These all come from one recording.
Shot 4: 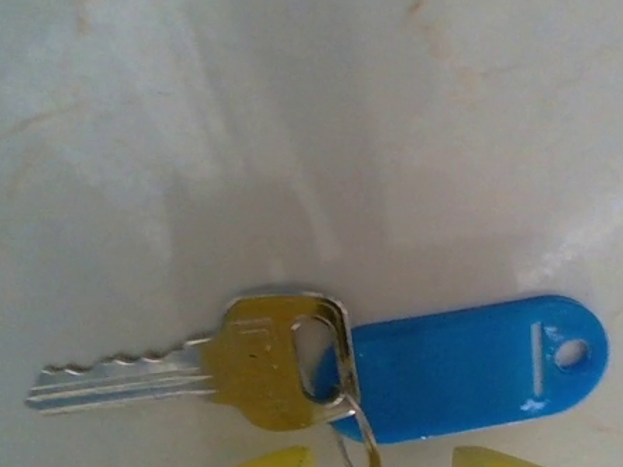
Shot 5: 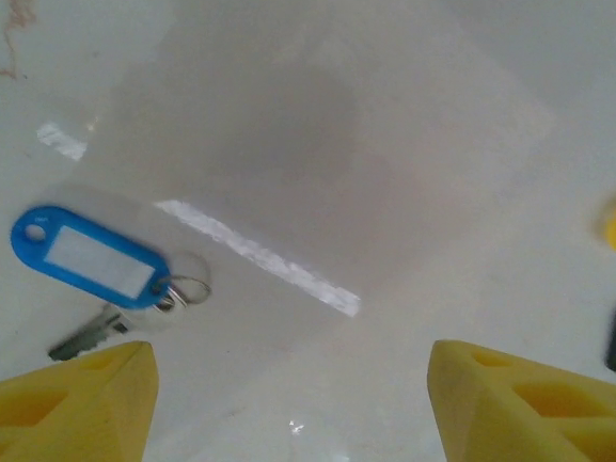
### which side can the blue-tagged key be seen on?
Left

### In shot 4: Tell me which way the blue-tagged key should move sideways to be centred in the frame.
Left

